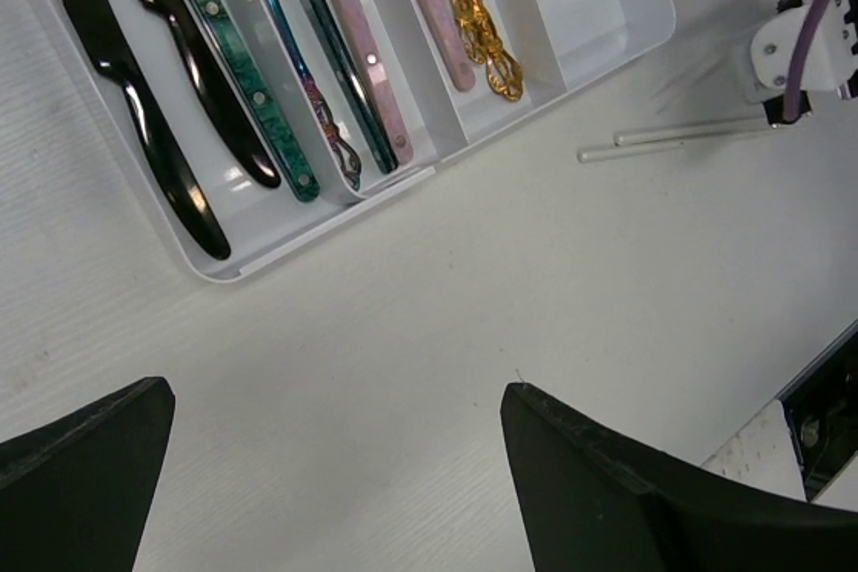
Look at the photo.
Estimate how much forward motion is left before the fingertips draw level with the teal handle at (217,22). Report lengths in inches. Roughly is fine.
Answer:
8 in
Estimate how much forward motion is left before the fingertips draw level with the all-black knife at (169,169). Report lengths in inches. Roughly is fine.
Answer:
6 in
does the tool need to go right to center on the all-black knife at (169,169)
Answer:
no
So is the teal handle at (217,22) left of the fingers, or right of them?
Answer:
left
